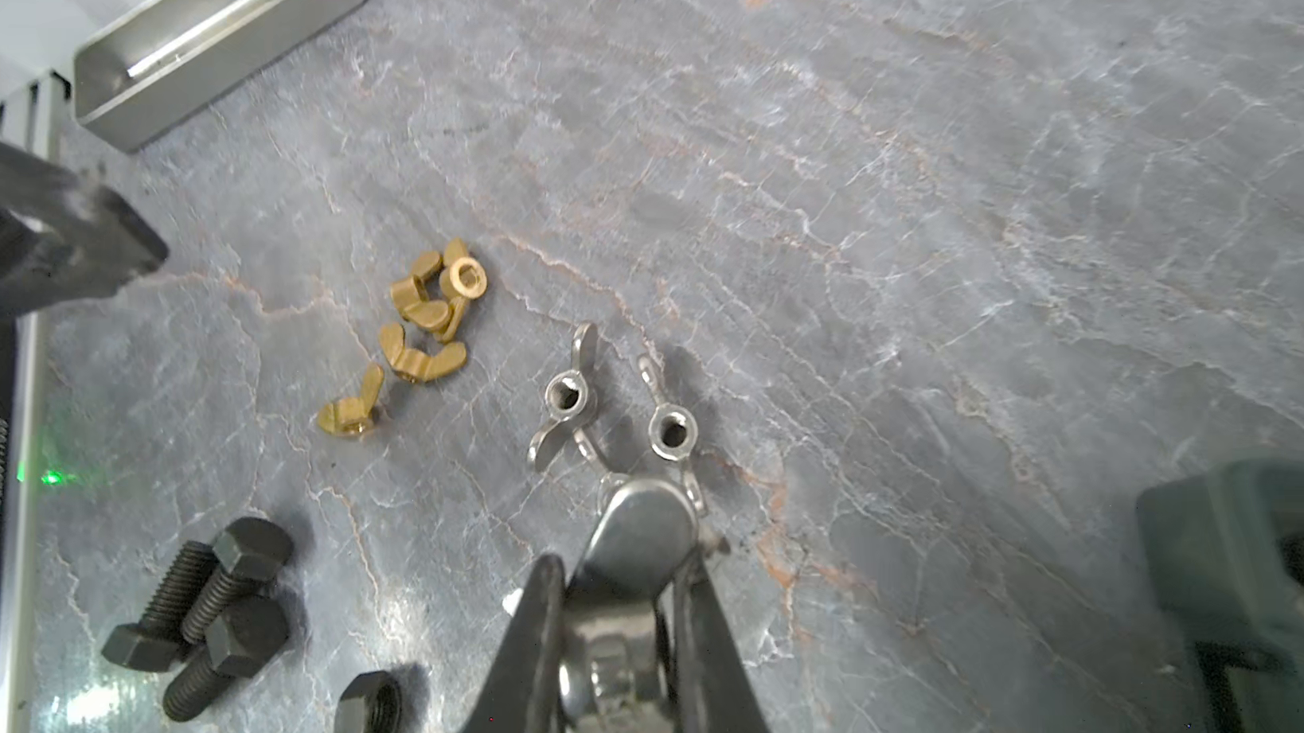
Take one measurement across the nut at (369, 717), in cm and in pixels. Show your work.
Physical size ~ 2.3 cm
Opposite edges: (336, 711), (400, 724)
Size in pixels = sqrt((400 - 336)**2 + (724 - 711)**2) = 65 px
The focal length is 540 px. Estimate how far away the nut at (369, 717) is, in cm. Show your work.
Distance from the camera = focal length * physical size / size in pixels = 540 * 2.3 / 65 = 19.1 cm
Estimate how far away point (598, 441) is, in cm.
21.2
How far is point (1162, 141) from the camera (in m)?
0.21
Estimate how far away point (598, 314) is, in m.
0.23
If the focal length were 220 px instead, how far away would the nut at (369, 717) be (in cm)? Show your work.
Distance from the camera = focal length * physical size / size in pixels = 220 * 2.3 / 65 = 7.8 cm
